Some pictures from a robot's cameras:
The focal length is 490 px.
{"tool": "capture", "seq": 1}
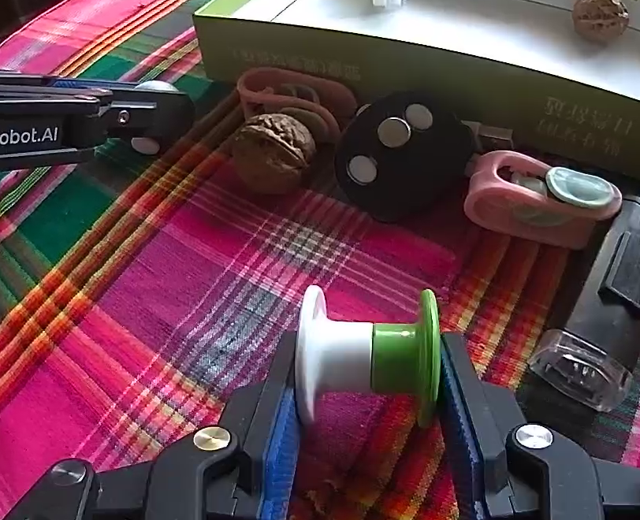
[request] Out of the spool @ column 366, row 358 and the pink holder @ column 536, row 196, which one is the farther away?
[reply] the pink holder
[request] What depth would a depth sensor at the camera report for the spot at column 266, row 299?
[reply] 0.146 metres
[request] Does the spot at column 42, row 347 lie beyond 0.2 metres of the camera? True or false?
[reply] false
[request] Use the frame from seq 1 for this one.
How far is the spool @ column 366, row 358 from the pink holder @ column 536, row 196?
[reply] 0.073 metres
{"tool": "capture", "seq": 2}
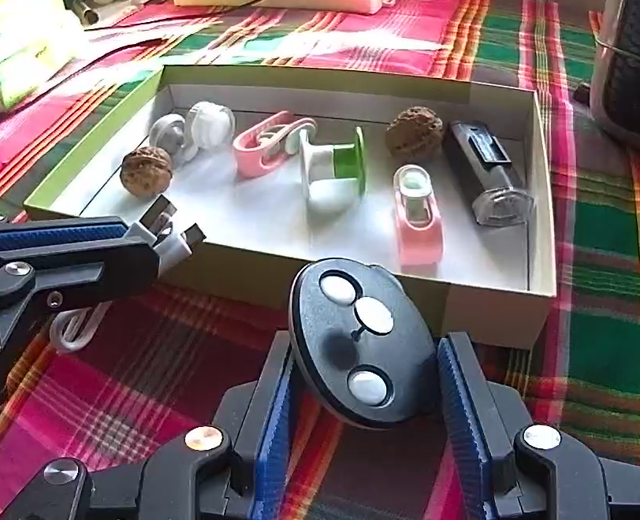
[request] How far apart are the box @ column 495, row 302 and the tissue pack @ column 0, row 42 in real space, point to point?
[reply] 0.465 metres
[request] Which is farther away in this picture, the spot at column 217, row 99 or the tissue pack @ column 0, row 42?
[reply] the tissue pack @ column 0, row 42
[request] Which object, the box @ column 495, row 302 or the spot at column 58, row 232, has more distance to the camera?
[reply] the box @ column 495, row 302
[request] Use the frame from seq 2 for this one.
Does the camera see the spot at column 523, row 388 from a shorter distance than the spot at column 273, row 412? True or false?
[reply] false
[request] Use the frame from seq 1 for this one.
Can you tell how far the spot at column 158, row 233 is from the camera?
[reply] 0.166 metres
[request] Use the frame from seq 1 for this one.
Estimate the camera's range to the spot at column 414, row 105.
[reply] 0.156 metres
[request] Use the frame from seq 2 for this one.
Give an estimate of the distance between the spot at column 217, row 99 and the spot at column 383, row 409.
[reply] 0.255 metres
